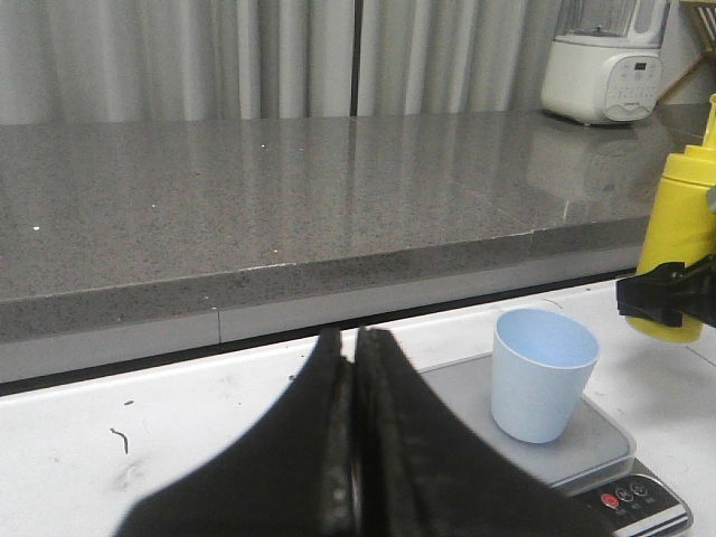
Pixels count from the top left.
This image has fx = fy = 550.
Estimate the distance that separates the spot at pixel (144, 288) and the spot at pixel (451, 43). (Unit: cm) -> Around 98.3 centimetres.
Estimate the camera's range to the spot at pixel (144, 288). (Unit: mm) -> Its depth is about 505 millimetres.
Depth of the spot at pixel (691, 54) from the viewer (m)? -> It's roughly 1.528 metres from the lens.
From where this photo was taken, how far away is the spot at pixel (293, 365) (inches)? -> It's 22.0 inches away.
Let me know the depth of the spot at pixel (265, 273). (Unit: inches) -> It's roughly 21.5 inches from the lens.
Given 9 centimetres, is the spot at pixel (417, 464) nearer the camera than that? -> Yes.
